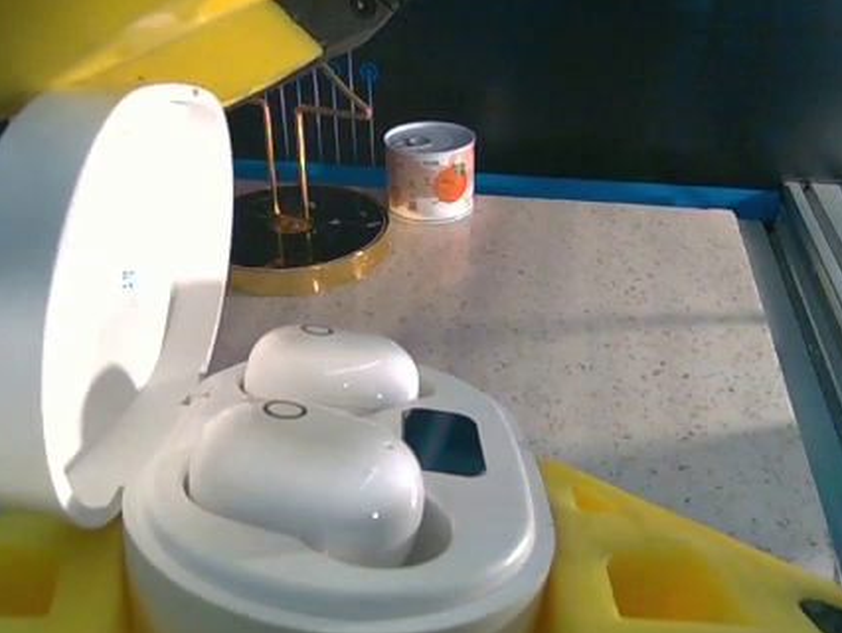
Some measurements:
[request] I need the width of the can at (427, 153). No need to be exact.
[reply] 69 mm.
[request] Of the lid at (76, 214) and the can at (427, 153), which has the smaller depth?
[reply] The lid.
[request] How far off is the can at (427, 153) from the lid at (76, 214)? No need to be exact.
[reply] 564 mm.
